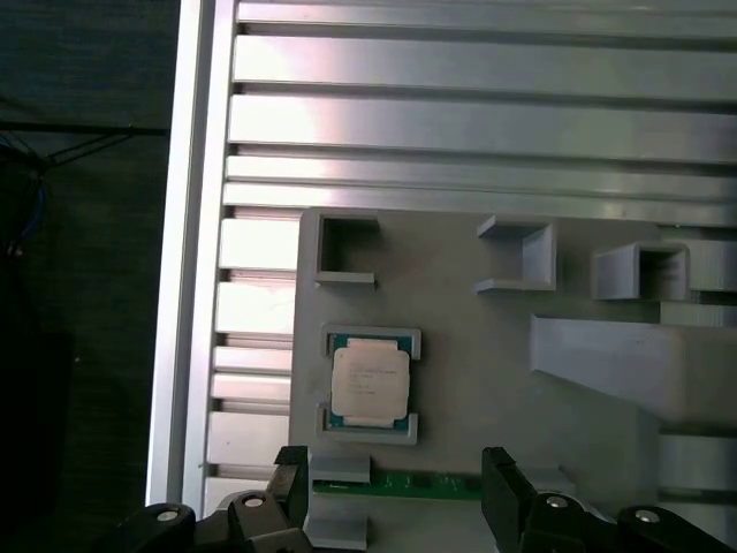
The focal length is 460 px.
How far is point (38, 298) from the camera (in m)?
1.147
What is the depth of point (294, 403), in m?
0.271
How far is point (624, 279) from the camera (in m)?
0.239
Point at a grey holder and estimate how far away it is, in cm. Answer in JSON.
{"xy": [525, 239], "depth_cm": 26.6}
